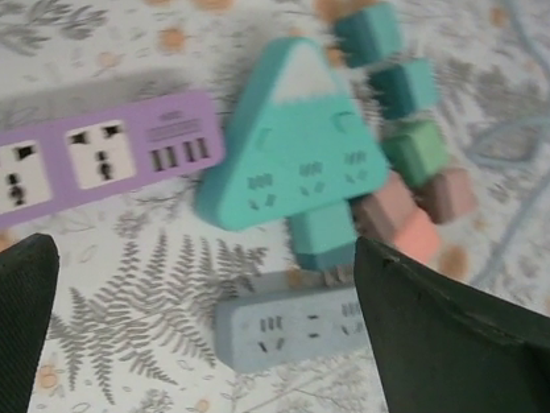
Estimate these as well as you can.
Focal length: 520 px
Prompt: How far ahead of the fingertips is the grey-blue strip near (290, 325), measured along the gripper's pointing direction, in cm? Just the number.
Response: 6.9

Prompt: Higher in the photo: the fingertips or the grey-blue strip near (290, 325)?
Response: the fingertips

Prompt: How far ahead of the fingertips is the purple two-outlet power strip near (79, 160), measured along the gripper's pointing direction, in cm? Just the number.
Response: 11.0

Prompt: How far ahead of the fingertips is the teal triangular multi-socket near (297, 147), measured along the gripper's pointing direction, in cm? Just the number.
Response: 15.8

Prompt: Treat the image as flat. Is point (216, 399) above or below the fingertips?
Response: below

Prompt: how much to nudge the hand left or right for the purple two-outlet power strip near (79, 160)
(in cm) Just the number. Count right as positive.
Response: -6.9

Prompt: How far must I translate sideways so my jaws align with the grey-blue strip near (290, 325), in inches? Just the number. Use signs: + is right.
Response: 2.3

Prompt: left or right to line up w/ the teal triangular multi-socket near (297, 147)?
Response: right

